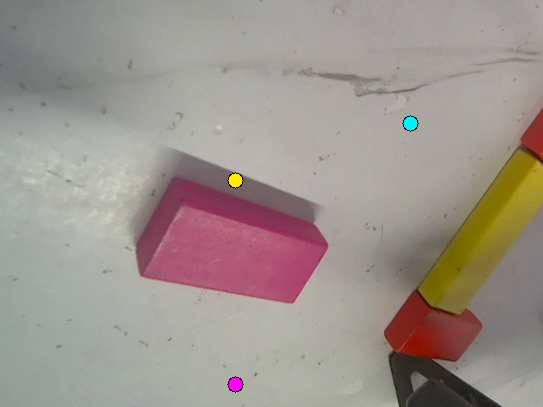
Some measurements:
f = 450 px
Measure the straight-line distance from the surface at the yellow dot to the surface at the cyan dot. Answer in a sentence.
The distance separating the surface at the yellow dot and the surface at the cyan dot is roughly 7.4 cm.
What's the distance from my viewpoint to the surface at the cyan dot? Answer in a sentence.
The surface at the cyan dot is at a depth of 17.8 cm.
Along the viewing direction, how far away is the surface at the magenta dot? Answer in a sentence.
Measured from the camera, the surface at the magenta dot is 22.2 cm away.
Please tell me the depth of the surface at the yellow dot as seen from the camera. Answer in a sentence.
From where the picture was taken, the surface at the yellow dot is about 16.6 cm away.
